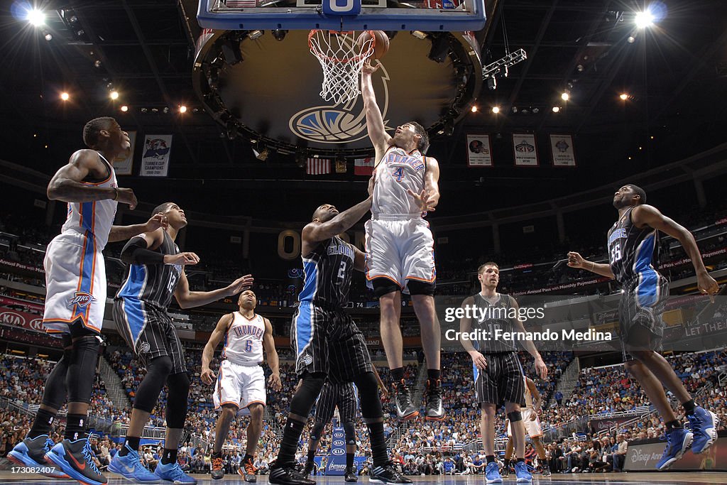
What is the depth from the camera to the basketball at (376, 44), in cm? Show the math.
Opposite edges: (358, 44), (389, 44)
True span across the view ~ 32.3 cm
Span in pixels = 389 - 358 = 31 px
Focal length ~ 530 px
Depth = focal length * true span / span in pixels = 530 * 32.3 / 31 = 552.2 cm
